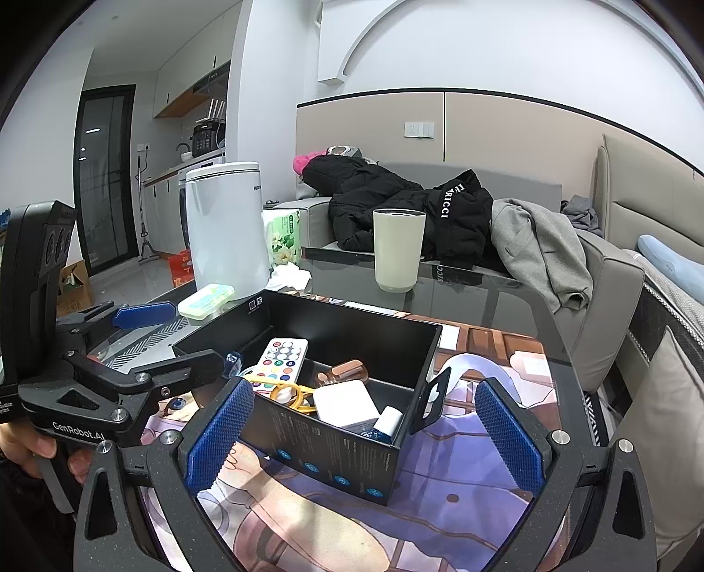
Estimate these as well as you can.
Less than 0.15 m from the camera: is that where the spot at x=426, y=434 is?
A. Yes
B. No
B
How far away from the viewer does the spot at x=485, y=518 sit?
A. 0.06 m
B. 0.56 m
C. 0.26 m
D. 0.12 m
D
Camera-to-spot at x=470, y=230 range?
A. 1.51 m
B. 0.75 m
B
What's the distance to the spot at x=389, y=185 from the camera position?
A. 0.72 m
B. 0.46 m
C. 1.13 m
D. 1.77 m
C
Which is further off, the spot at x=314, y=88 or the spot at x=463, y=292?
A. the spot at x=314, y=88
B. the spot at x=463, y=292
A
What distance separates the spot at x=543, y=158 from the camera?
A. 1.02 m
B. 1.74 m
A
